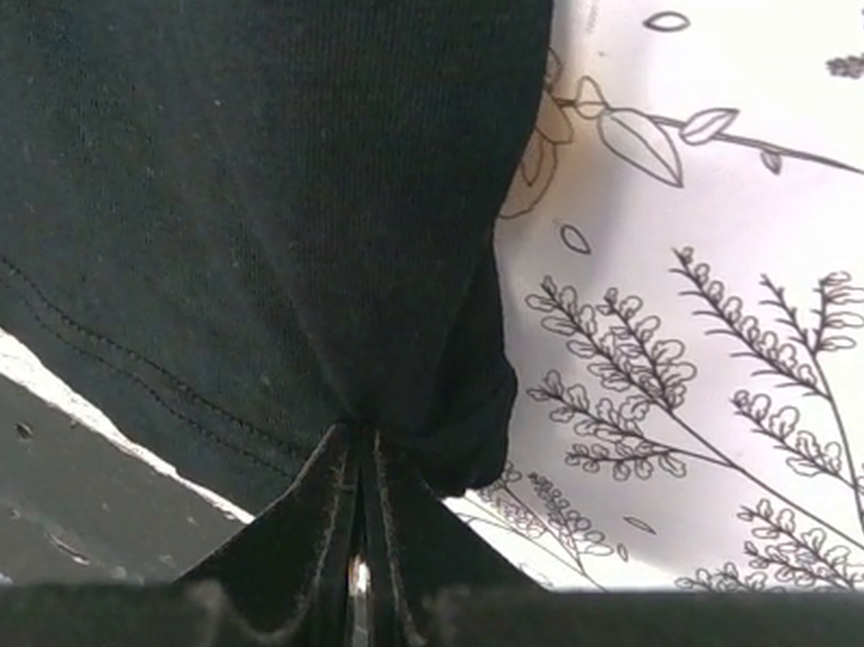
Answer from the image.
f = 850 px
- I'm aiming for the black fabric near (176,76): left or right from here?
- Looks like left.
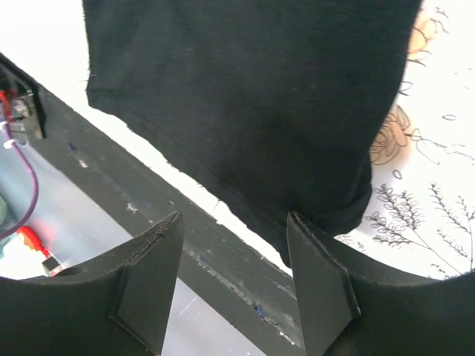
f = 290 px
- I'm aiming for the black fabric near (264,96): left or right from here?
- Looks like right.
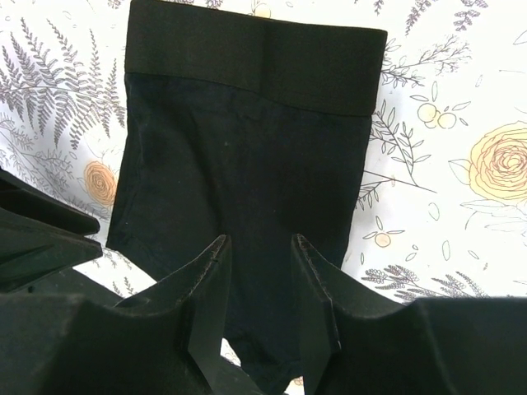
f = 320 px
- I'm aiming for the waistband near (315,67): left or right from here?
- Looks like right.
